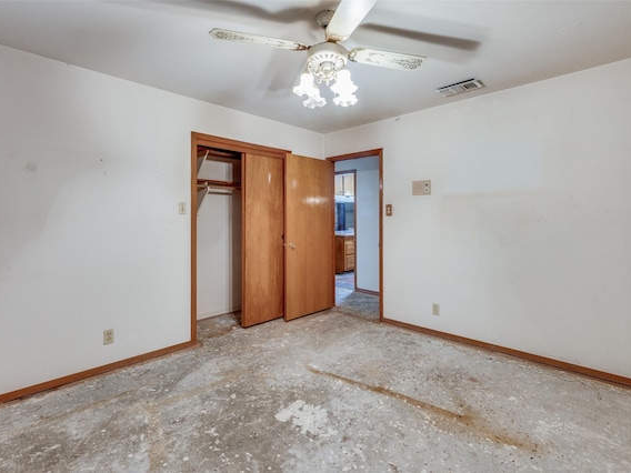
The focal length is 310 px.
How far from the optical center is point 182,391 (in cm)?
220

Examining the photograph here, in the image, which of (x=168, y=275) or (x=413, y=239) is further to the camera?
(x=413, y=239)

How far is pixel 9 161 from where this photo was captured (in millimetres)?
2070

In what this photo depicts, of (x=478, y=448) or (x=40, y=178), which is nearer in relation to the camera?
(x=478, y=448)

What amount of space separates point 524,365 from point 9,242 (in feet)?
12.9

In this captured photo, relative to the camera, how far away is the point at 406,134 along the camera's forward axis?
341 centimetres

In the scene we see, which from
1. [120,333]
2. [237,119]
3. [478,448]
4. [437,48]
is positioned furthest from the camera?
[237,119]

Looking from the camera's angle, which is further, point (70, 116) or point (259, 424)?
point (70, 116)

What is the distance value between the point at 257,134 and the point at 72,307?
2320 mm

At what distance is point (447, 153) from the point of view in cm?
312

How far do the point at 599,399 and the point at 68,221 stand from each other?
3.93m

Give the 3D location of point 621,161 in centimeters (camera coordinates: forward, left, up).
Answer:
(227, -224, 55)

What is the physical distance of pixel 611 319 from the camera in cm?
232

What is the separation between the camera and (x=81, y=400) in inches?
82.3

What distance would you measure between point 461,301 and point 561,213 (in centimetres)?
113

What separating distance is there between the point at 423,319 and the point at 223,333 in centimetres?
214

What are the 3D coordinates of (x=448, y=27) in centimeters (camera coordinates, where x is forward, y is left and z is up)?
(184, -79, 124)

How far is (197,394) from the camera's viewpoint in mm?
2156

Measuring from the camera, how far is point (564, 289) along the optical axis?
250 centimetres

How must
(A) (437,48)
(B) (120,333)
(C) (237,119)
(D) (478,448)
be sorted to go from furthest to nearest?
1. (C) (237,119)
2. (B) (120,333)
3. (A) (437,48)
4. (D) (478,448)

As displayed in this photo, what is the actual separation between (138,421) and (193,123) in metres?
2.43

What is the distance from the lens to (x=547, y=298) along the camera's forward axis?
2582 mm

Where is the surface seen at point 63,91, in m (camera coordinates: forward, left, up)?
(2.26, 1.83, 1.05)
